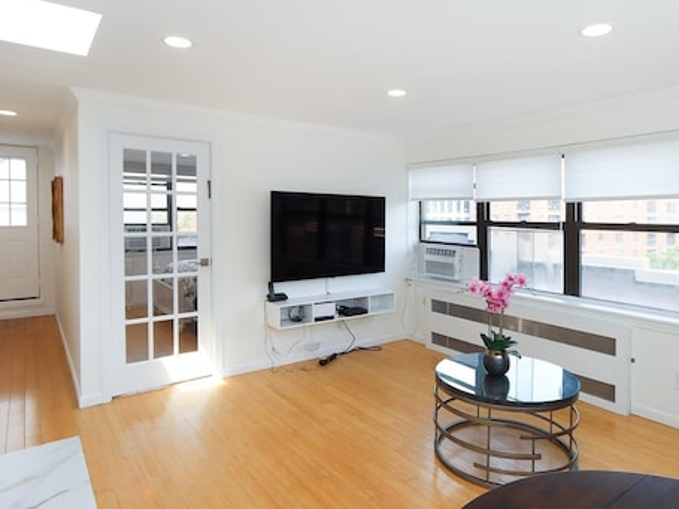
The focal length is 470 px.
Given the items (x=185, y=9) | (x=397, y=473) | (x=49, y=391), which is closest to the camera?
(x=185, y=9)

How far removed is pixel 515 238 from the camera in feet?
14.0

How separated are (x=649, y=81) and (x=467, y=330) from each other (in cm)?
254

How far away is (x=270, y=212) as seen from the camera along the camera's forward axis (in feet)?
14.1

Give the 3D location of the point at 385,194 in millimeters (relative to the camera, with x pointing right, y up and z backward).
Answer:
(523, 659, -5138)

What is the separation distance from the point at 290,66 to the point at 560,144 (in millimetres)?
2281

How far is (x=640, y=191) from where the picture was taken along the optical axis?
319 cm

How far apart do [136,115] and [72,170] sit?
746mm

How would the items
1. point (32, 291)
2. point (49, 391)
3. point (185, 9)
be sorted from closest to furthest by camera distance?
point (185, 9)
point (49, 391)
point (32, 291)

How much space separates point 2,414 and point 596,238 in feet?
15.0

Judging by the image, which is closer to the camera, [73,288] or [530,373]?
[530,373]

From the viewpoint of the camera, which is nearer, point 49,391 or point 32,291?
point 49,391

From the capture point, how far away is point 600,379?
3369mm

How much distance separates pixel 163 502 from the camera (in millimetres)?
2367

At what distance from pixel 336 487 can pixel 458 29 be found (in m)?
2.37

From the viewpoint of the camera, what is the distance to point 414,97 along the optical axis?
344 cm

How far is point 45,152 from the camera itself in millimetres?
6560

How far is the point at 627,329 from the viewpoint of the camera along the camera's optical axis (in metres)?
3.21

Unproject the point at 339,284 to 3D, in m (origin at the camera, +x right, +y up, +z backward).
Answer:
(0.01, -0.31, -4.83)

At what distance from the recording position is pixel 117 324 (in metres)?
3.69

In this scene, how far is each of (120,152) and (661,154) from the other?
12.8 ft

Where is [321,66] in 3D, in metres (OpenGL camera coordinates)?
(-0.10, 1.11, -2.78)

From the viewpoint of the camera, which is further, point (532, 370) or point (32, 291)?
point (32, 291)
